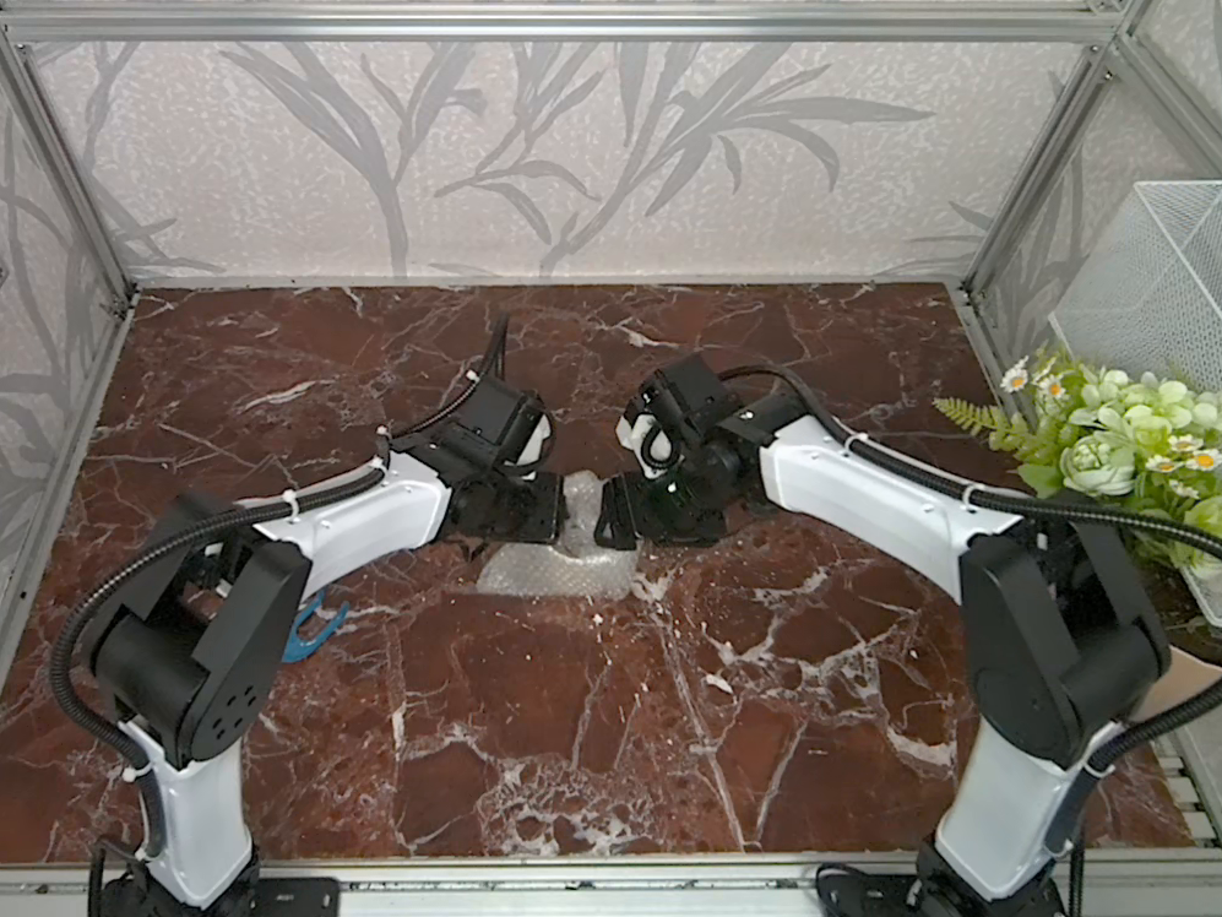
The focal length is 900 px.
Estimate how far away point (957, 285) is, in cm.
126.5
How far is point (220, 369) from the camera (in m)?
1.140
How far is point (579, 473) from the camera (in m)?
0.940
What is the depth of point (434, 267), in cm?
126.1
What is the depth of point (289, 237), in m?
1.215
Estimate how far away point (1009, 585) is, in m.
0.481
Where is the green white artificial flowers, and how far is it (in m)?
(1151, 444), 0.675 m
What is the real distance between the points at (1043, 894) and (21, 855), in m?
0.880
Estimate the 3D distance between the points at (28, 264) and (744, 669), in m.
0.919
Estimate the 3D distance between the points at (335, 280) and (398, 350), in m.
0.172
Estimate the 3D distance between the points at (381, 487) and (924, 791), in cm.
59.3
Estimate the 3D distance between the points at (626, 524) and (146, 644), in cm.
43.6
